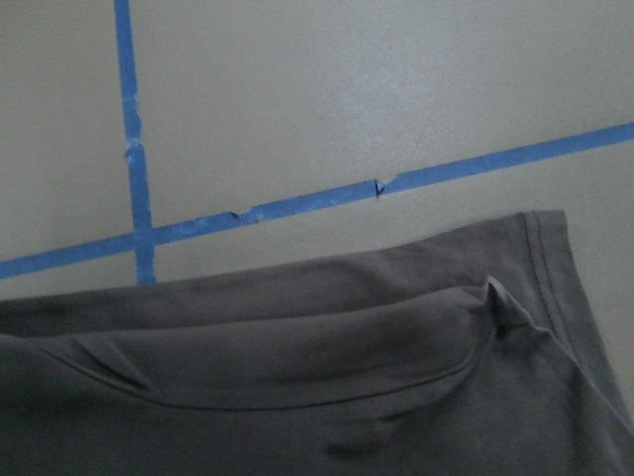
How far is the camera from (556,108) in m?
0.258

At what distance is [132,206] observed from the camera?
246 mm

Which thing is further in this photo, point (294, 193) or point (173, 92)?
point (173, 92)

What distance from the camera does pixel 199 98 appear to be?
27.1cm

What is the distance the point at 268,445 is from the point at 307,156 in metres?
0.146

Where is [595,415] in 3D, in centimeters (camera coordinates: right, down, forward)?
(12.0, 7.7, 19.7)

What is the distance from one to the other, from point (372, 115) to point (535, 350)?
0.149 m

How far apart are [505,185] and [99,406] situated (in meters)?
0.225

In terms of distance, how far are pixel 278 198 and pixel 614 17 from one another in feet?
0.777

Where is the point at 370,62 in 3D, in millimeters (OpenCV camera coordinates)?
(32, -105, 276)

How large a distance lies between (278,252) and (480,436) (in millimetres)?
124

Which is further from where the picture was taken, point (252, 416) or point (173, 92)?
point (173, 92)

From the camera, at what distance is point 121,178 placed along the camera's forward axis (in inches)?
9.97

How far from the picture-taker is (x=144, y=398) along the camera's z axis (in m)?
0.208

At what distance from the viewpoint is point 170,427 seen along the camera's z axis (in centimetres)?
20.3

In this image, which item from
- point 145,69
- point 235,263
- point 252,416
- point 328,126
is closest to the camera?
point 252,416

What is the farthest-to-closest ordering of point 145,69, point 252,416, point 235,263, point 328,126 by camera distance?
point 145,69, point 328,126, point 235,263, point 252,416

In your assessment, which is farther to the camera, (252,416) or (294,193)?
(294,193)

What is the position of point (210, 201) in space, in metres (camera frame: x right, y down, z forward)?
(-0.058, -0.019, 0.245)

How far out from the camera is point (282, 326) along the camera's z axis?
8.56 inches

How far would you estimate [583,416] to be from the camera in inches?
7.75

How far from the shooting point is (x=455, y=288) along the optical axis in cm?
22.1

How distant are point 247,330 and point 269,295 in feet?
0.066
